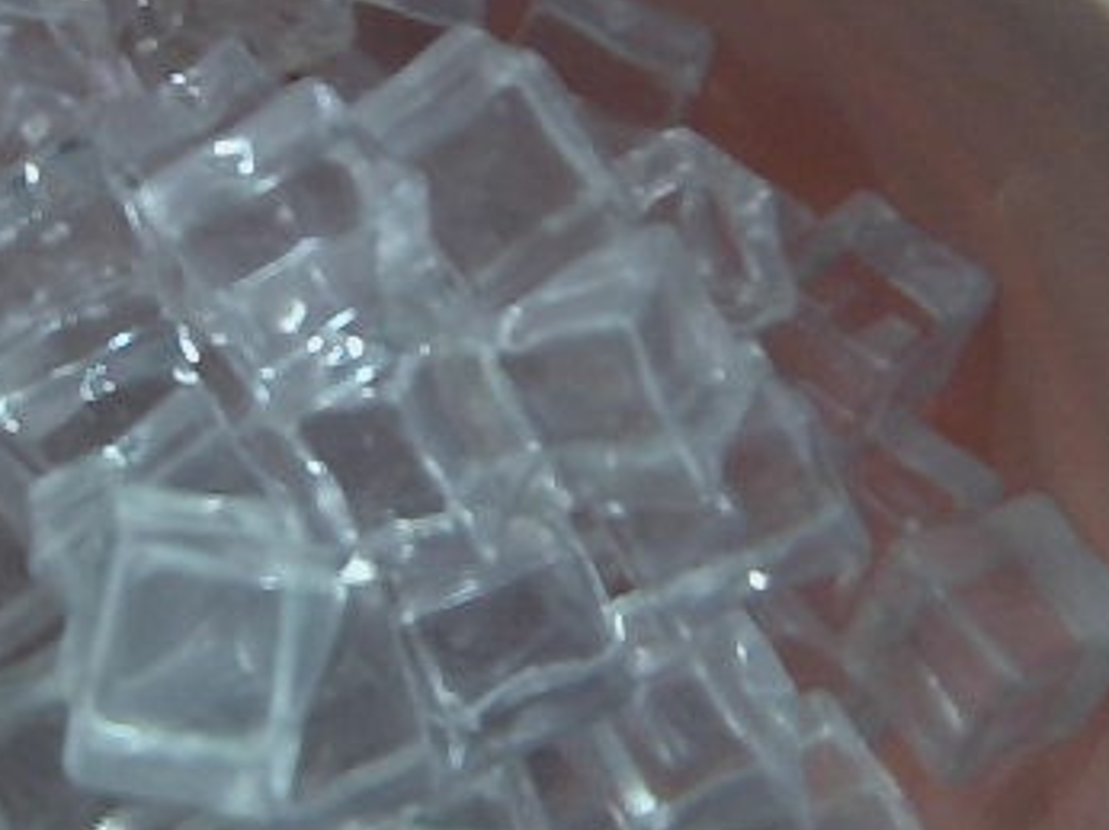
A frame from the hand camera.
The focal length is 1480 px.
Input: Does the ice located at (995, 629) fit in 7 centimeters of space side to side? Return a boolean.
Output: true
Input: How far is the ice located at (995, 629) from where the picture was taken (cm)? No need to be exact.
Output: 17 centimeters
